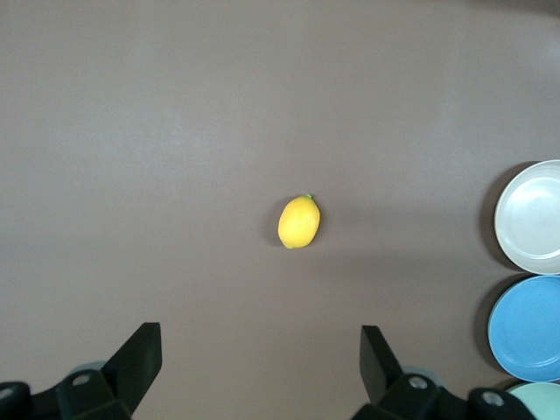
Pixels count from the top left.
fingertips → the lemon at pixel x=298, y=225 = 37.4 centimeters
